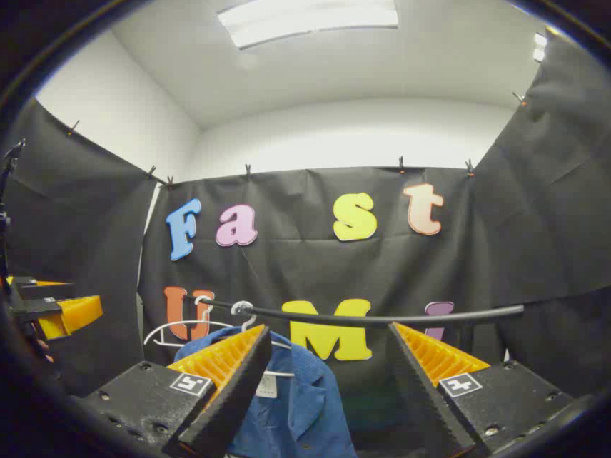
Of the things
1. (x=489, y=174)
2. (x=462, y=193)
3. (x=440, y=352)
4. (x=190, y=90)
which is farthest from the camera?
(x=190, y=90)

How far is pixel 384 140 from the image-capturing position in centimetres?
171.9

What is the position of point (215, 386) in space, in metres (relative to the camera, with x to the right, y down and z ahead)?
(-0.042, 0.076, 0.070)

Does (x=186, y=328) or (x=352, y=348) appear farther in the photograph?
(x=186, y=328)

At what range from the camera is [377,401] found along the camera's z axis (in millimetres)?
659

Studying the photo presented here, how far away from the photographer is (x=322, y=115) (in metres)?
2.02

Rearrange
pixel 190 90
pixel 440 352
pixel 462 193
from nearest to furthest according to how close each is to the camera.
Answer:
pixel 440 352, pixel 462 193, pixel 190 90

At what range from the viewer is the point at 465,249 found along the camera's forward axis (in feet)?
2.90

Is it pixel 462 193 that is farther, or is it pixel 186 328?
pixel 462 193

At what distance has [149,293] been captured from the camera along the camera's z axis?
34.66 inches

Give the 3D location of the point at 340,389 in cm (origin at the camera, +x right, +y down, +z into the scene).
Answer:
(12.1, 73.0, 69.8)

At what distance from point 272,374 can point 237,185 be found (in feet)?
3.22

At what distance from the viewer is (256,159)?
6.121 feet

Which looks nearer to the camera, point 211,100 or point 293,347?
point 293,347

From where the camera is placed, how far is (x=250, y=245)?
996mm

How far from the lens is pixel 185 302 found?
920 millimetres

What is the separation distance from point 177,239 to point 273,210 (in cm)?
51.4

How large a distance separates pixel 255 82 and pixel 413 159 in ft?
5.92

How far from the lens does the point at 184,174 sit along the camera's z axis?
2084 mm

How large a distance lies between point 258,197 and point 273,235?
9.23 inches

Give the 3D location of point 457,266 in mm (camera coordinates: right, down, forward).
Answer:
(678, 188, 852)

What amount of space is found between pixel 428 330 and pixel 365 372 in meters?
0.33

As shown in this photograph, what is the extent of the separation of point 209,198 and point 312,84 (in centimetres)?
184.4
